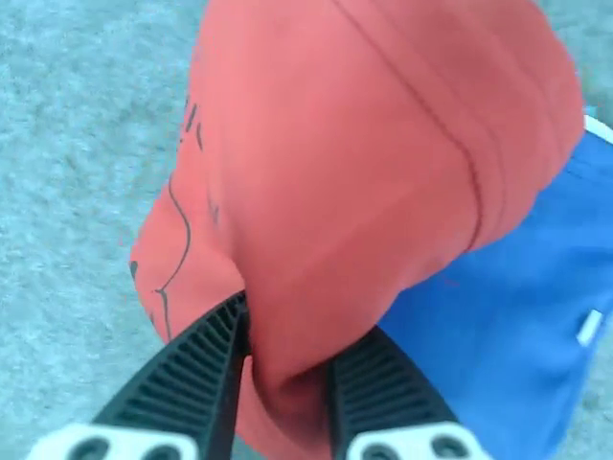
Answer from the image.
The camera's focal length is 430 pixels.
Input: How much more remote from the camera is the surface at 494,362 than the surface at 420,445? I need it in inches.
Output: 5.0 in
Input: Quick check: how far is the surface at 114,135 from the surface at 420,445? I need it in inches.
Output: 9.6 in
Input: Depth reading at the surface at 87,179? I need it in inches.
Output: 10.1 in
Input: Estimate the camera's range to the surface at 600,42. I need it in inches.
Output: 10.6 in
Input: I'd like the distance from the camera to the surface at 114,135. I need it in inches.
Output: 10.0 in
